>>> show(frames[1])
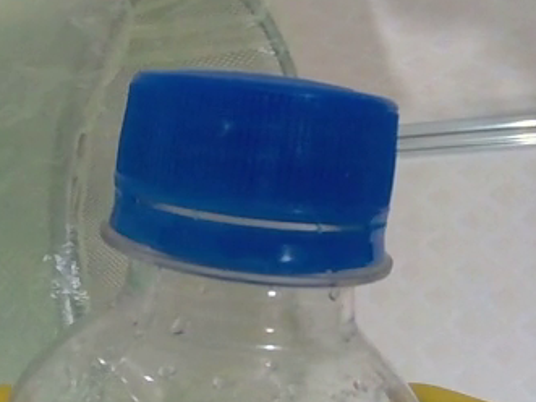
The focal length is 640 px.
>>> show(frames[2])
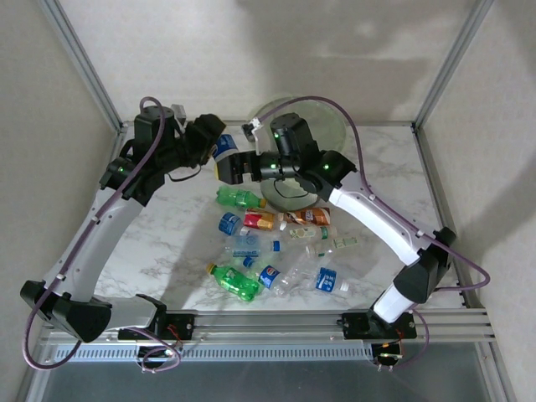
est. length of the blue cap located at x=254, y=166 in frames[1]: 3.6cm
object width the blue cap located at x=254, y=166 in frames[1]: 2.5cm
